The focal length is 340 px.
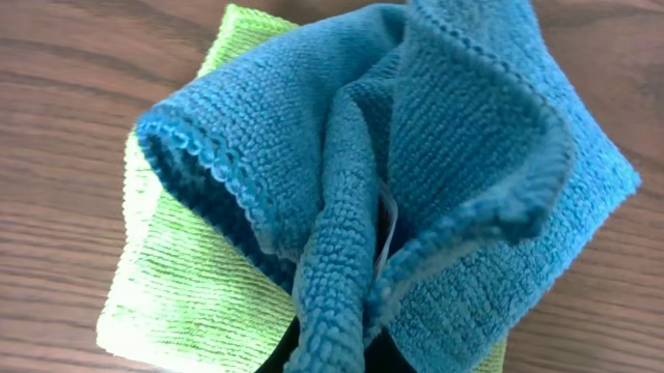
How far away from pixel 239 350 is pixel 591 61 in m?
0.208

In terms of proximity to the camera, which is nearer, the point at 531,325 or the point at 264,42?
the point at 264,42

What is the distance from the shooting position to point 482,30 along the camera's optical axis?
0.315 ft

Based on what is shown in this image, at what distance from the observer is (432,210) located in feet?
0.309

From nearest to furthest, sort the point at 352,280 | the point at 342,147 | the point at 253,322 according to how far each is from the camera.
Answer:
1. the point at 352,280
2. the point at 342,147
3. the point at 253,322

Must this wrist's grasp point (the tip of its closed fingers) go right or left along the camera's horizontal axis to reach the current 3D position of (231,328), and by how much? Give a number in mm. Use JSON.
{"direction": "left", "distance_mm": 36}

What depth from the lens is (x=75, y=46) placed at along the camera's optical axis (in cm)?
15.1

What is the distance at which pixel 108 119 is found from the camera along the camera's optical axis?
0.501 ft

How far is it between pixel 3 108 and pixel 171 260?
4.54 inches

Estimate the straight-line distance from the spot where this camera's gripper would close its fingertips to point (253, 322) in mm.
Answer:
41

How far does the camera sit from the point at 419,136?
0.094 m

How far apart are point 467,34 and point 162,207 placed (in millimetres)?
111

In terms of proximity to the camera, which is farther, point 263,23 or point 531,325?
point 531,325

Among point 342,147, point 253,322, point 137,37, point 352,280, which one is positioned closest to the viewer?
point 352,280

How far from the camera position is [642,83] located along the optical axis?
168 mm

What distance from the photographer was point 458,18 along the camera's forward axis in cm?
9.6

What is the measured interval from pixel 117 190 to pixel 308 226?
0.378 ft

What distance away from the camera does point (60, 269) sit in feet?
0.504

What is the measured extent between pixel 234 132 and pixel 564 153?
0.081 m

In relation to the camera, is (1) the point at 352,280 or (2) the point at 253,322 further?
(2) the point at 253,322

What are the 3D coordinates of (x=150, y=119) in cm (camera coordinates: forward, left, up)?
(8.2, 4.5, 1.7)

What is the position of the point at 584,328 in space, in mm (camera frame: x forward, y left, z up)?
(169, -127, -72)

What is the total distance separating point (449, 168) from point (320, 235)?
0.041 m

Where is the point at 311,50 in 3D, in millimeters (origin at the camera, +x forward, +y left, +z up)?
(104, 7, 42)

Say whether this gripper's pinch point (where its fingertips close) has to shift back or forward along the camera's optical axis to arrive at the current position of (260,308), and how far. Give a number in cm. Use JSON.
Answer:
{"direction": "forward", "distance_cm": 2.5}

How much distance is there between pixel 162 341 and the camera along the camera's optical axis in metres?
0.116

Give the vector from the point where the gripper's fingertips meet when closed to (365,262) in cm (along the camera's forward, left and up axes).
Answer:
(-1.8, -0.8, 1.7)
